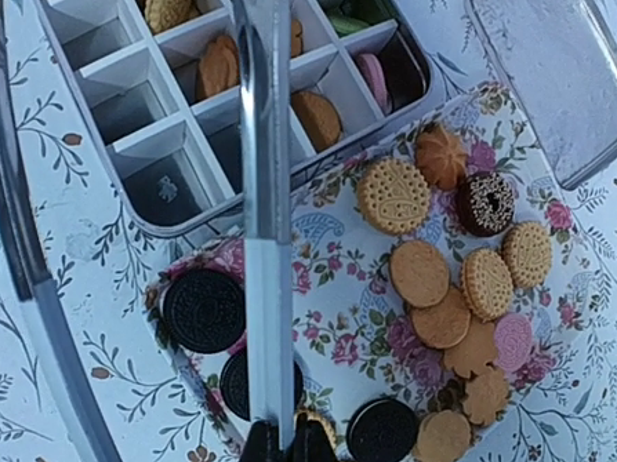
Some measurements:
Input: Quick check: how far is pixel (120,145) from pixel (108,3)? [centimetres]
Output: approx. 9.0 centimeters
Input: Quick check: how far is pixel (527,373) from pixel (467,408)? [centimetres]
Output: approx. 6.8 centimeters
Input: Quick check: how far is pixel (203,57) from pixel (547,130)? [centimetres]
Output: approx. 27.6 centimeters
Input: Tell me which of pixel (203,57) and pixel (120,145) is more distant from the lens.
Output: pixel (203,57)
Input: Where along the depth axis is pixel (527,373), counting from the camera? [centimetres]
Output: approx. 31.9 centimeters
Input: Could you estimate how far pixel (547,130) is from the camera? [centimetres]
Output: approx. 34.7 centimeters
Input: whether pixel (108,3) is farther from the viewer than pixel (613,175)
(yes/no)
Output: no
